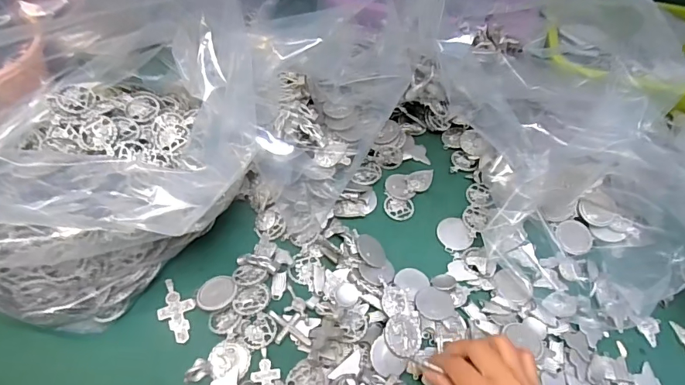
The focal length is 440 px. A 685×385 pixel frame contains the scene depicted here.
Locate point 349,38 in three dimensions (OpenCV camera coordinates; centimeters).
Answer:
(0.9, -19.0, 54.4)

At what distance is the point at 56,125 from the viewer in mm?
433

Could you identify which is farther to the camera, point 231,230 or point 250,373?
point 231,230

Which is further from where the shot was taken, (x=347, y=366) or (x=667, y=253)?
(x=667, y=253)

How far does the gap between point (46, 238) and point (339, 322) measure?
0.26 metres

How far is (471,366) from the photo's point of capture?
33.9 cm

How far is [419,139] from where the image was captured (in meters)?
0.57

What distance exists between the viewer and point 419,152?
55.8 cm

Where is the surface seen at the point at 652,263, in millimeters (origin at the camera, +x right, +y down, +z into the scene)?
(320, 74, 454)

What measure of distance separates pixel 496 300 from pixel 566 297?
7.6 cm

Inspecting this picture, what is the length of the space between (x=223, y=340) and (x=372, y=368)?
139 mm

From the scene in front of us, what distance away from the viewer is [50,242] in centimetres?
35.5

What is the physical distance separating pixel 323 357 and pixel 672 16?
696mm

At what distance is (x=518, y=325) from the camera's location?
0.43 m

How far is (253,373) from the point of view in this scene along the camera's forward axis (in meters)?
0.40

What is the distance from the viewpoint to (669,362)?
16.74 inches

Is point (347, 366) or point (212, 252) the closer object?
point (347, 366)

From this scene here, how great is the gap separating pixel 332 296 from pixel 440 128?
0.852 ft

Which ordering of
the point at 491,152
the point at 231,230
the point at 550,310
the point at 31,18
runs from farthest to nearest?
the point at 491,152 → the point at 231,230 → the point at 550,310 → the point at 31,18

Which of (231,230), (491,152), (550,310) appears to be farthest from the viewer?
(491,152)

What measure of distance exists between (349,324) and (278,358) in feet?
0.23

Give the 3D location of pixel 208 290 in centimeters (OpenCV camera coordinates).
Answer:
(-13.1, 9.6, 43.3)

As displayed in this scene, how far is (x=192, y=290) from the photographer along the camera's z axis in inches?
17.44
